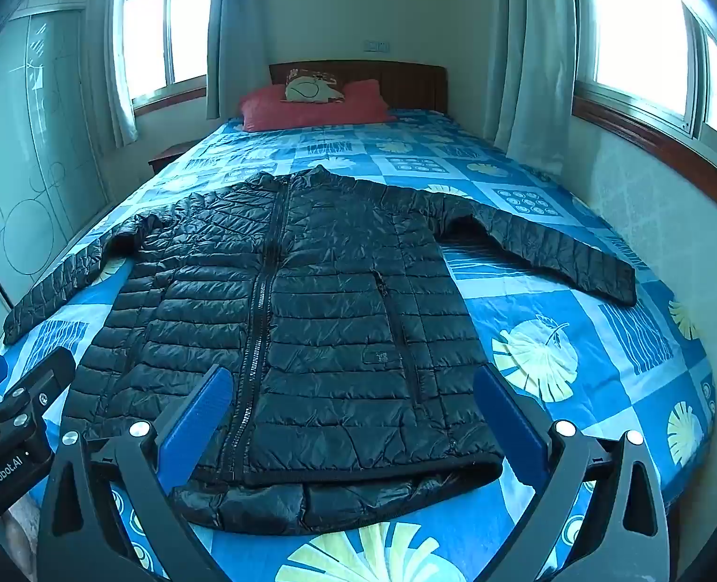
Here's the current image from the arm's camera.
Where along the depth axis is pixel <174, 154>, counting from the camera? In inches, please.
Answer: 54.9 in.
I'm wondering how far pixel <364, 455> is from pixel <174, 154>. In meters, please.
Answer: 1.943 m.
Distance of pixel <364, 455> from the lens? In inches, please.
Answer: 7.7 in.
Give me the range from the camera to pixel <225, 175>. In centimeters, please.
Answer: 73.8 cm.
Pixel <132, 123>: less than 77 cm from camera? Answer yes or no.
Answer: No.
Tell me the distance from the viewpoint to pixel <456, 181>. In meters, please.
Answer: 0.700 m.
